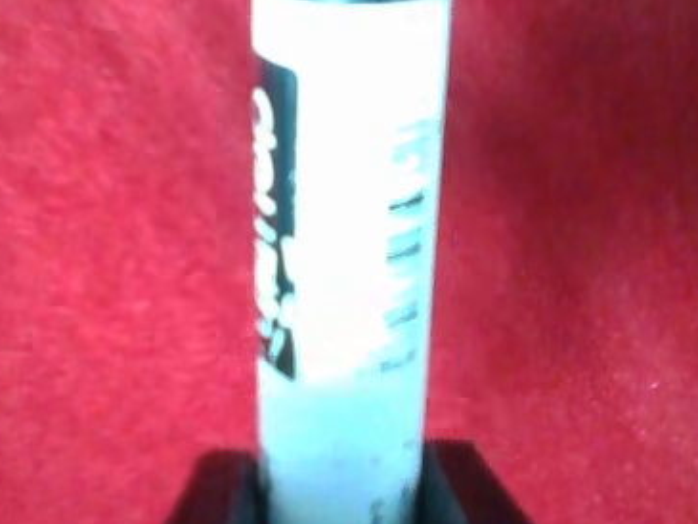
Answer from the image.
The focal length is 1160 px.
Q: what's the real distance the pen located at (345, 226) to the spot at (241, 318)
Give it in centimeters. Reply in plain English.
A: Approximately 11.1 cm.
Q: How far away from the viewer does the pen located at (345, 226) sit (centimeters)? Reply in plain English.
A: 9.2 cm from the camera.
Q: Q: distance between the spot at (538, 4) and the spot at (337, 73) (centimeters)? Reply in plain English.
A: Estimated: 10.5 cm.
Q: Estimate the camera's range to the spot at (677, 102). Give it in centimeters. Reply in plain English.
A: Its depth is about 19.3 cm.
Q: whats closer to the camera the spot at (410, 523) or the spot at (241, 318)
Reply in plain English.
A: The spot at (410, 523) is nearer the lens.
Q: Which is farther away in this picture, the spot at (337, 73) or the spot at (538, 4)? Reply in plain English.
A: The spot at (538, 4) is the more distant one.
